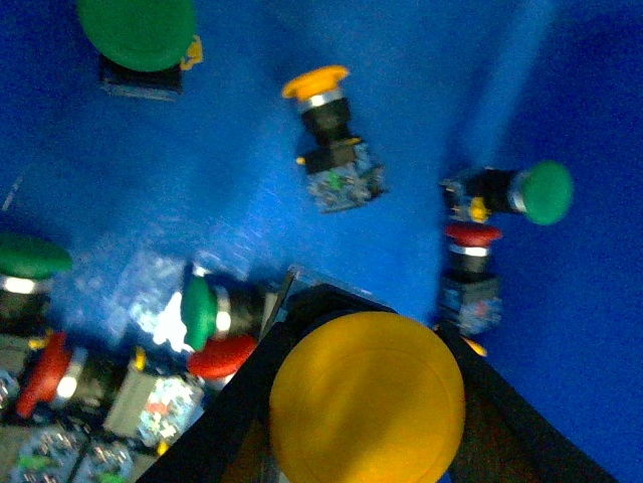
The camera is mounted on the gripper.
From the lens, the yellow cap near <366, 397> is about 7.5cm away.
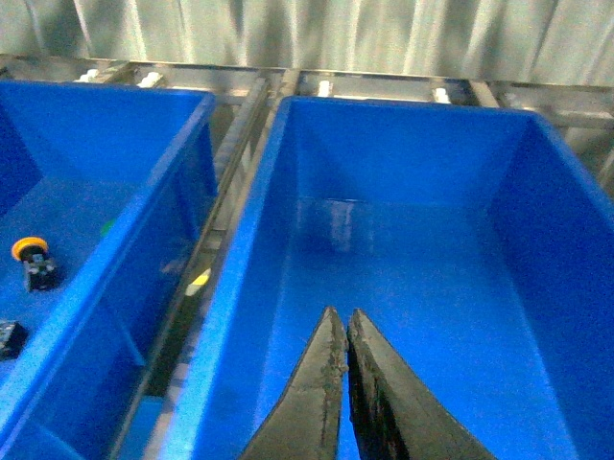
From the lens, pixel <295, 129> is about 57.5cm away.
